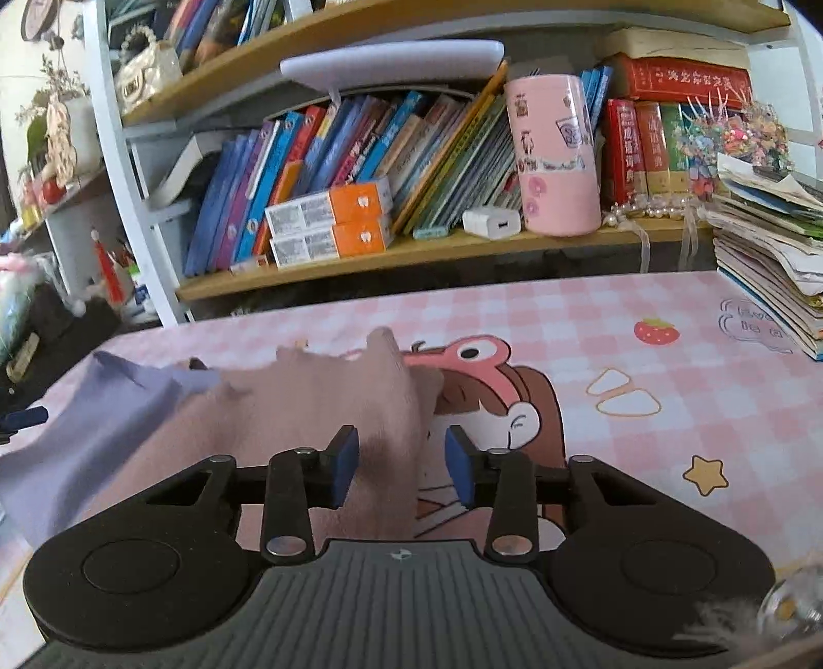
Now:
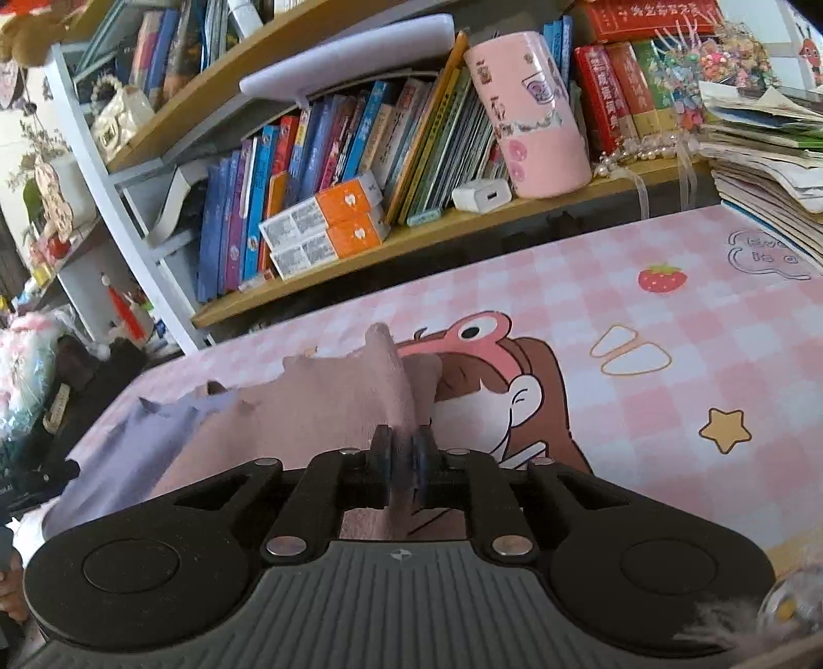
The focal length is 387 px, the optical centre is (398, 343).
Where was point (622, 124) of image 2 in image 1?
[636, 179]
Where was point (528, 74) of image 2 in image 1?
[563, 117]
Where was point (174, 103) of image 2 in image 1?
[206, 69]
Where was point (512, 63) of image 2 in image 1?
[550, 103]
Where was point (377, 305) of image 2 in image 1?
[374, 310]
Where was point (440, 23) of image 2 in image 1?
[490, 49]
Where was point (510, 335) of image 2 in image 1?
[509, 362]
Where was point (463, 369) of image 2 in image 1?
[462, 388]
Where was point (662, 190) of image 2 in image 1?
[662, 247]
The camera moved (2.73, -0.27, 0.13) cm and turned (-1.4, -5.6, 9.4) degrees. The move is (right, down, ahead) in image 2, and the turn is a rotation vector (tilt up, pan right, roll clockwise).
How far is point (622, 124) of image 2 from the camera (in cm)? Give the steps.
Match in image 1: (636, 179)
Lens distortion: too large to triangulate
Depth by eye ≈ 33.0 cm
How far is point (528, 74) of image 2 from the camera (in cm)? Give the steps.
Match in image 1: (563, 117)
Lens distortion: too large to triangulate
Depth by eye ≈ 26.6 cm
